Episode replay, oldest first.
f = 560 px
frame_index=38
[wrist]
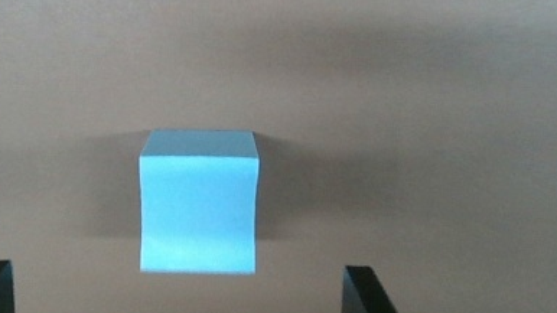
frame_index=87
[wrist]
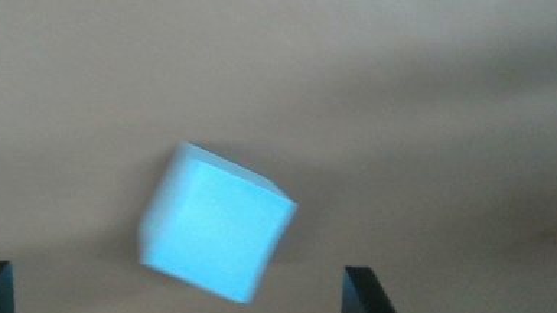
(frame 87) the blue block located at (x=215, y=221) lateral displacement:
right 0.01 meters
